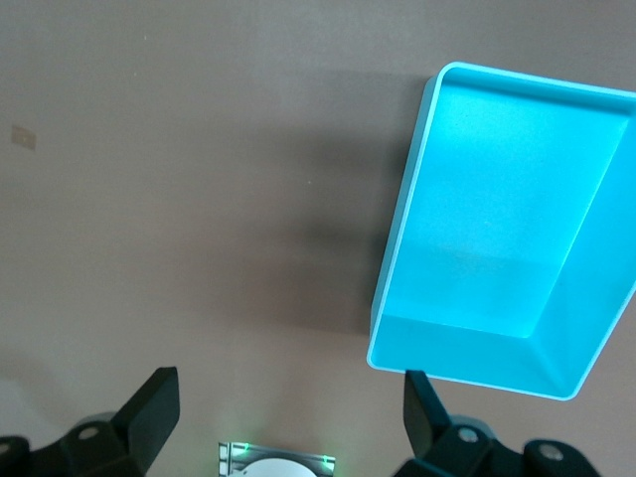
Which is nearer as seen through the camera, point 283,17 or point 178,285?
point 283,17

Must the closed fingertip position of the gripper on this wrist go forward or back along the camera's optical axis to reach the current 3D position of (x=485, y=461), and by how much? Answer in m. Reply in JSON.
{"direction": "back", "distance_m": 0.068}

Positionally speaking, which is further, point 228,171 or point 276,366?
point 276,366

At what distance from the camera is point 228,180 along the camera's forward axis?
466 millimetres

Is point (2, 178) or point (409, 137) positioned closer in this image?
point (409, 137)

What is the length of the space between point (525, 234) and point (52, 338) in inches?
27.12

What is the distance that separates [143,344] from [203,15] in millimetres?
454

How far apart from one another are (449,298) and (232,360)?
1.072 feet

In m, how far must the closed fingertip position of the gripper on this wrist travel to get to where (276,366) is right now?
0.432

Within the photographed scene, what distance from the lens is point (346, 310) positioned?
0.525 m

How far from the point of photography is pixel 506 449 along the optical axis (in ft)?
0.351

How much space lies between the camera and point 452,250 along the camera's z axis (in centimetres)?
47.7

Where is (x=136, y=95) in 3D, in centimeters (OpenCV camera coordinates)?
(-21.0, -16.5, 43.6)

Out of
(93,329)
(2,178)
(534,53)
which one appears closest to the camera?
(534,53)

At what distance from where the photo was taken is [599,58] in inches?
15.22

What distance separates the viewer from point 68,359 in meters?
0.599

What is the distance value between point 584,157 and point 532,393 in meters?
0.270

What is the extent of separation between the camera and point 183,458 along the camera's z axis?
671 millimetres

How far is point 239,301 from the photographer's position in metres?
0.533

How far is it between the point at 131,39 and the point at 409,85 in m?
0.305

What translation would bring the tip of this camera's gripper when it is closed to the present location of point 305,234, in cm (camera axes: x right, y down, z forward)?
(-0.8, -6.7, 32.2)

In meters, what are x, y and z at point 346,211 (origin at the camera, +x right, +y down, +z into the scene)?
(0.032, -0.035, 0.470)

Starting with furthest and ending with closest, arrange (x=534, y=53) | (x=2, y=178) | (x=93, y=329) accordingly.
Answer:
(x=93, y=329) > (x=2, y=178) > (x=534, y=53)

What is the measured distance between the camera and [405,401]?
5.69 inches

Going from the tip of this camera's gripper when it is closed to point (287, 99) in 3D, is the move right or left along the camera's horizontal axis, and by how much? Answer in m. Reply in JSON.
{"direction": "left", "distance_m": 0.025}

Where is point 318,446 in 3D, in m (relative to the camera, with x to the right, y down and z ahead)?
(-0.003, 0.343, 0.634)

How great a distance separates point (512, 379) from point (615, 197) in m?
0.230
